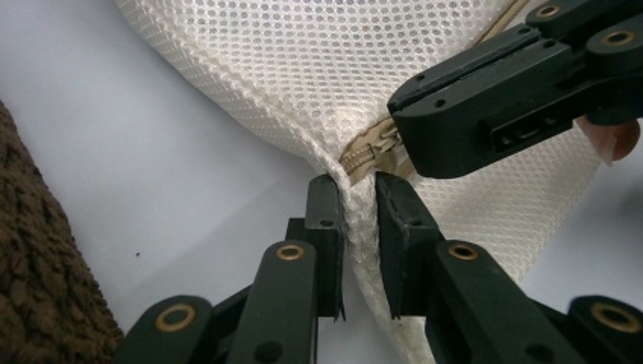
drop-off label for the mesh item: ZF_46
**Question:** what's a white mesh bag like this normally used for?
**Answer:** Holding delicate laundry in the wash

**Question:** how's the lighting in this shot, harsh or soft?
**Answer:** Fairly soft, with faint shadows

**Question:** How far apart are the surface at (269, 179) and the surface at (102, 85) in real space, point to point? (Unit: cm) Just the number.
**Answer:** 9.5

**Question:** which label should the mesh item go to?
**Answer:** The mesh item should go to ZF_46.

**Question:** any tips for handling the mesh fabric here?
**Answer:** Grip it firmly near the edge and keep it taut without snagging the mesh.

